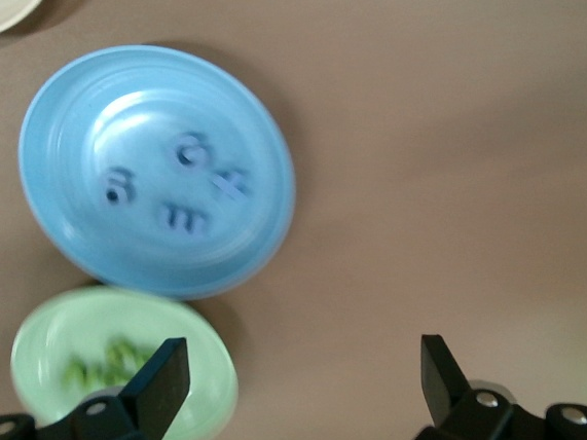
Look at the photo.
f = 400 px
- With the gripper opened to 9 centimeters, will the blue plate at (158, 177) fit between the fingers? Reply YES or NO.
- NO
- Compute the depth of the blue plate at (158, 177) in camera coordinates. Give it in centimeters. Reply in plain English.
- The blue plate at (158, 177) sits 31.9 centimeters from the camera.
- From this vantage point, how far off is the green plate at (76, 325)? Give it in centimeters. Reply in plain English.
- The estimated depth of the green plate at (76, 325) from the camera is 36.0 centimeters.
